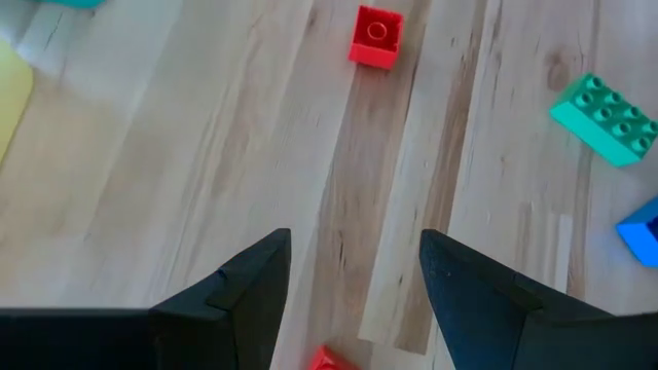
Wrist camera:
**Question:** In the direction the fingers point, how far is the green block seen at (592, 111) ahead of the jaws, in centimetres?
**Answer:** 13.8cm forward.

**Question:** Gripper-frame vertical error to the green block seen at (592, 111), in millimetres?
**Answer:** Move 27mm up.

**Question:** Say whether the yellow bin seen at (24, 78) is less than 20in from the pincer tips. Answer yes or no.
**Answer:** Yes

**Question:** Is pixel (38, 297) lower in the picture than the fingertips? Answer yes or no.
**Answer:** Yes.

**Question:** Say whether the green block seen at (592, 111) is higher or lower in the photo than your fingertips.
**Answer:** In the photo, the green block seen at (592, 111) appears higher than the fingertips.

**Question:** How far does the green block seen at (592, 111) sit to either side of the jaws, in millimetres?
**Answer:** My estimate is 171mm right.

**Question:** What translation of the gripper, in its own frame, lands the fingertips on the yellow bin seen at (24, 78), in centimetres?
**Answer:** Move the gripper 20.4cm left, 4.9cm up and 12.1cm forward.

